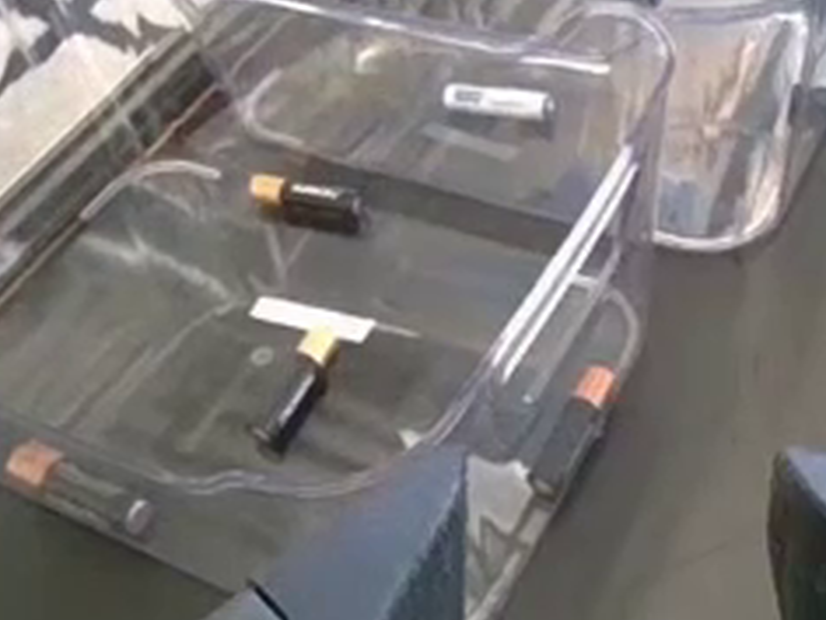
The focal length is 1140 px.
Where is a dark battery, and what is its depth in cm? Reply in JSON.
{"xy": [572, 436], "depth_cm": 33.7}
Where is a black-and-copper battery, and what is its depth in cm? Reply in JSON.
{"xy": [302, 387], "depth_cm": 36.5}
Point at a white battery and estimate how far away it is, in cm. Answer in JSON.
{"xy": [495, 103], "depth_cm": 38.2}
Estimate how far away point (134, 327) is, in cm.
40.2
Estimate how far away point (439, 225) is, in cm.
41.4
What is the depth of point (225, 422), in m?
0.370
